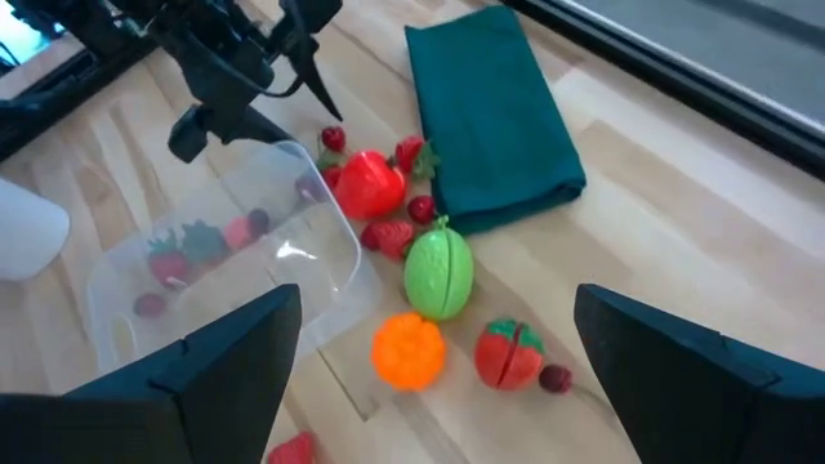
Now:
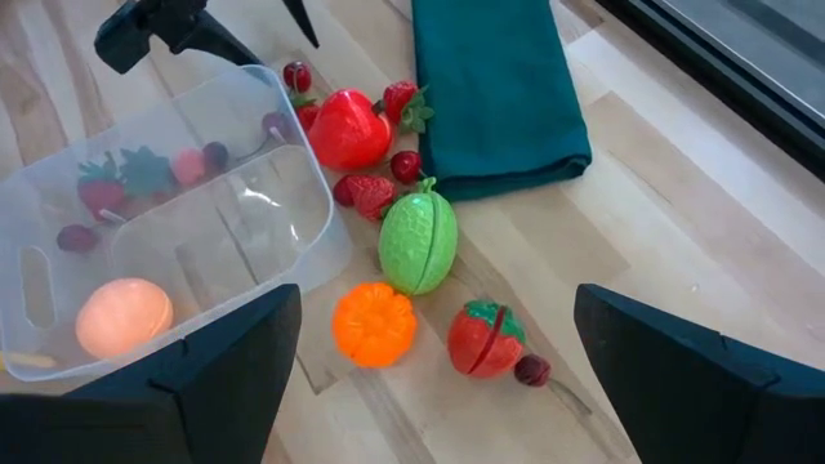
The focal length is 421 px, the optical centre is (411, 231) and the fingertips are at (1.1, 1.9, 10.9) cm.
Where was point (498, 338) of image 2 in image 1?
[517, 350]
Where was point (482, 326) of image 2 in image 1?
[503, 341]
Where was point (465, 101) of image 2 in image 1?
[467, 145]
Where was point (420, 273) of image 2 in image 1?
[443, 301]
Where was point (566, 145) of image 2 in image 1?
[560, 171]
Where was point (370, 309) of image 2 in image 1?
[402, 338]
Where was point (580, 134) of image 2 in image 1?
[572, 160]
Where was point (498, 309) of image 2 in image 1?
[516, 325]
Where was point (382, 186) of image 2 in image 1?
[402, 228]
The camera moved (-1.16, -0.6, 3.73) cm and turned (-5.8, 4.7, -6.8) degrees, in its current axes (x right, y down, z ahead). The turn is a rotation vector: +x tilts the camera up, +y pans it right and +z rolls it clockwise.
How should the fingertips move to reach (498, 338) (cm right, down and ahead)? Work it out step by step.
In image 1: (517, 350)
Lens distortion: small
With the camera's turn undone = (517, 350) rotated by (5.8, -4.7, 6.8) degrees = (467, 313)
Parallax in x = 467 − 498 = -31 px
Pixels from centre = 467 − 411 = 56 px
Depth = (focal length × move right − pixels from centre × move ahead) ÷ parallax = (421 × (-1.16) − 56 × 3.73) ÷ (-31) = (-488.36 − 208.88) ÷ (-31) = -697.24 ÷ (-31) = 22.5 cm
Right of the camera = (x − centre x) × depth ÷ focal length = (498 − 411) × 22.5 ÷ 421 = 4.6 cm
Down from the camera = (y − centre y) × depth ÷ focal length = (338 − 231) × 22.5 ÷ 421 = 5.7 cm
From the fingertips = (right, down, depth) − fingertips = (4.6, 5.7, 22.5) − (1.1, 1.9, 10.9) = (3.5, 3.8, 11.6) cm
Between the fingers? no
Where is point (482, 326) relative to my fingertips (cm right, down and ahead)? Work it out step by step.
In image 1: (503, 341)
Lens distortion: small
With the camera's turn undone = (503, 341) rotated by (5.8, -4.7, 6.8) degrees = (455, 303)
Parallax in x = 455 − 482 = -27 px
Pixels from centre = 455 − 411 = 44 px
Depth = (focal length × move right − pixels from centre × move ahead) ÷ parallax = (421 × (-1.16) − 44 × 3.73) ÷ (-27) = (-488.36 − 164.12) ÷ (-27) = -652.48 ÷ (-27) = 24.2 cm
Right of the camera = (x − centre x) × depth ÷ focal length = (482 − 411) × 24.2 ÷ 421 = 4.1 cm
Down from the camera = (y − centre y) × depth ÷ focal length = (326 − 231) × 24.2 ÷ 421 = 5.5 cm
From the fingertips = (right, down, depth) − fingertips = (4.1, 5.5, 24.2) − (1.1, 1.9, 10.9) = (3.0, 3.6, 13.3) cm
Between the fingers? no
